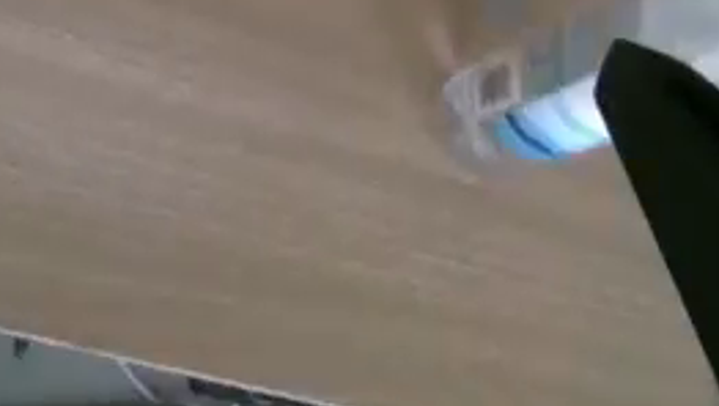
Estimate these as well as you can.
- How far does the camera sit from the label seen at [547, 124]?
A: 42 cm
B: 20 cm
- A
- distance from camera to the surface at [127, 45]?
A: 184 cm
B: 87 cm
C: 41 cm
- C
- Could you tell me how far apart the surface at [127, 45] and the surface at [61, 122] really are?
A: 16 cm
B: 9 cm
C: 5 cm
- C
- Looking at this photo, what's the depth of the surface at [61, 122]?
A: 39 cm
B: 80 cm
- A
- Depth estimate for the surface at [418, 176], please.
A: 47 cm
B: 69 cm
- A
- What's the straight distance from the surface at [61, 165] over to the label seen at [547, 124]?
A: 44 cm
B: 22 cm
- B
